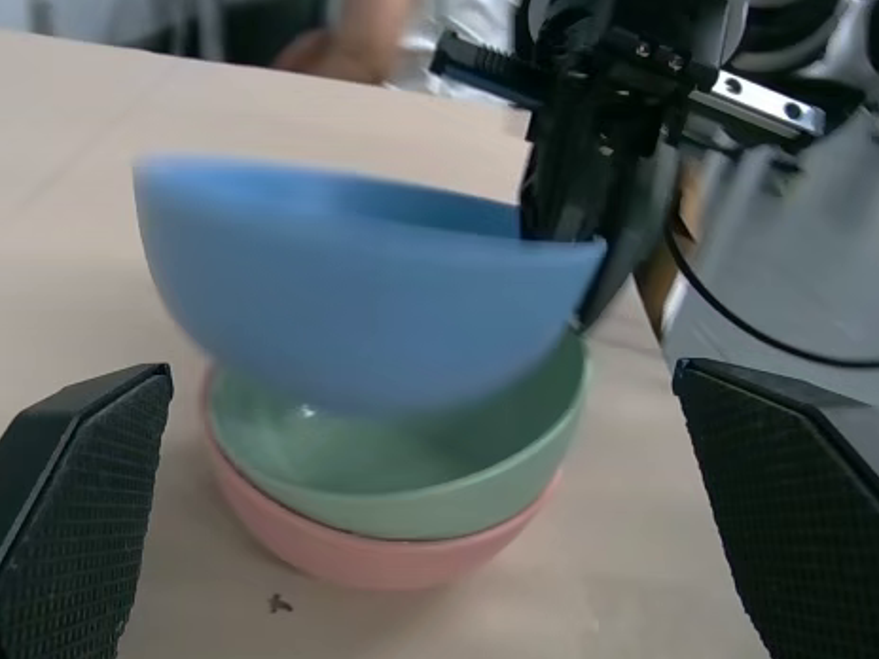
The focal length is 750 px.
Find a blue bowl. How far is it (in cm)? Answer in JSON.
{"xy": [287, 309], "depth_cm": 17.3}
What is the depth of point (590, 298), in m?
0.23
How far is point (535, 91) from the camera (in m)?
0.26
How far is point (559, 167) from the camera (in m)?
0.23
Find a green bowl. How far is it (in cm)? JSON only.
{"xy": [417, 498], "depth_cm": 20.3}
